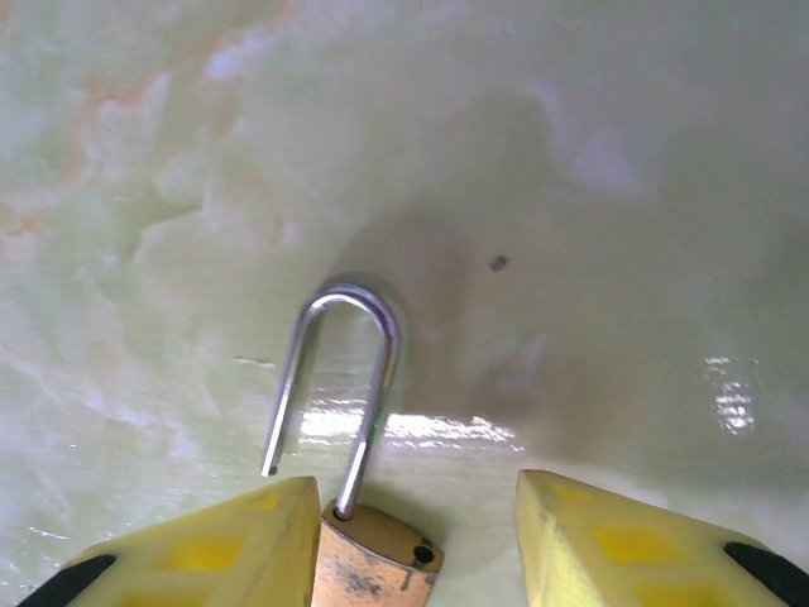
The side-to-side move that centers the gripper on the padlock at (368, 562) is 1.1 cm to the left.
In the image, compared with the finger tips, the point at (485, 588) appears lower.
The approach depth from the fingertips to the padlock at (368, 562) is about 0.6 cm.
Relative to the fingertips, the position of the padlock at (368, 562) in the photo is lower.
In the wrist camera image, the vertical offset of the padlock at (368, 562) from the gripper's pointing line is 2.6 cm down.
